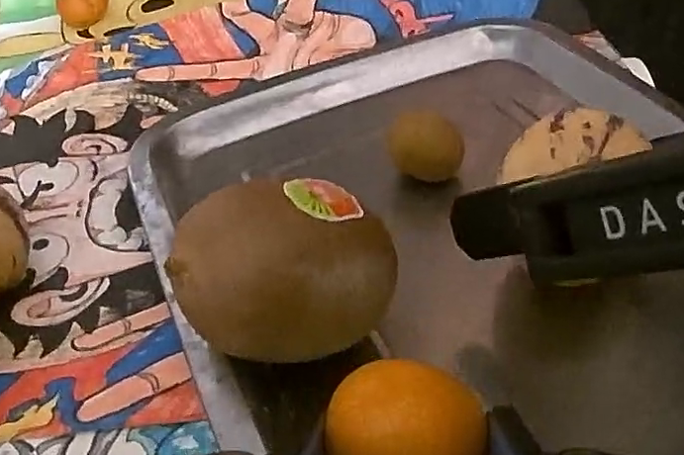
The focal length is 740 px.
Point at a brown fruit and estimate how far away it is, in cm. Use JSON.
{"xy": [280, 272], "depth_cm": 17.4}
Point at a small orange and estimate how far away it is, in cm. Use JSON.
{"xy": [407, 428], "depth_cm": 13.0}
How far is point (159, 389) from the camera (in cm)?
20.0
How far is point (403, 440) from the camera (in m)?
0.129
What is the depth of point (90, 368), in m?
0.206
